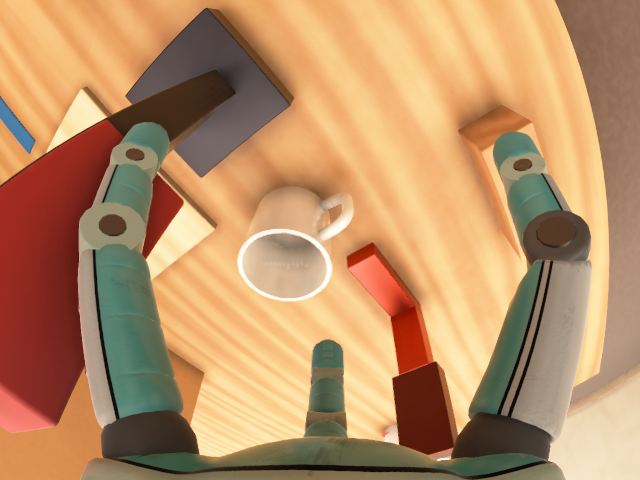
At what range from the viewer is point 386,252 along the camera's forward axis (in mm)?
405

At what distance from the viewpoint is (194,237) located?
385 mm

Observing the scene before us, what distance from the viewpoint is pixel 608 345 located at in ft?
6.092

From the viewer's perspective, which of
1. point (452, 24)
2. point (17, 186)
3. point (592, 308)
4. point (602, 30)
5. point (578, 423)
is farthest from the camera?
point (578, 423)

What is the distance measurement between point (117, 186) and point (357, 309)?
423 millimetres

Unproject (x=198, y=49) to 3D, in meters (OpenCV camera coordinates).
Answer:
(-0.106, -0.166, 0.237)

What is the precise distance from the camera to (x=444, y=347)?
526 millimetres

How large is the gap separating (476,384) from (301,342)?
1.368ft

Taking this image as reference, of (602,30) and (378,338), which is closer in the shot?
(378,338)

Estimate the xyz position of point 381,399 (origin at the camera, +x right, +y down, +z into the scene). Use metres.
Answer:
(0.134, 0.347, 0.642)

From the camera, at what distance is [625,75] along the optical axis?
30.73 inches

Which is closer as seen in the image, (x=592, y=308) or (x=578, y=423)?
(x=592, y=308)

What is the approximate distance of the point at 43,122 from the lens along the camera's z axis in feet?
0.979

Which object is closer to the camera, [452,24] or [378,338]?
[452,24]

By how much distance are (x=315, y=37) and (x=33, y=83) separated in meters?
0.362

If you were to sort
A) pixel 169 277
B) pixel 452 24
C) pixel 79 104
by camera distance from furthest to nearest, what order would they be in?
pixel 169 277 > pixel 79 104 > pixel 452 24

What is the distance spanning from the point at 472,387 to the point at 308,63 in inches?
27.58

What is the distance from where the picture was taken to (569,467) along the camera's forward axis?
82.31 inches

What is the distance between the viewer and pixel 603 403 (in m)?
2.284

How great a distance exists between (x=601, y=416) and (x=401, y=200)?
4.001 m

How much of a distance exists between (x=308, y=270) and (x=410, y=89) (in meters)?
0.218

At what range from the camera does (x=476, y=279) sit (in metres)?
0.429

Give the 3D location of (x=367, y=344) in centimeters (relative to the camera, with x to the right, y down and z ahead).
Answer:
(7.9, 17.4, 51.9)
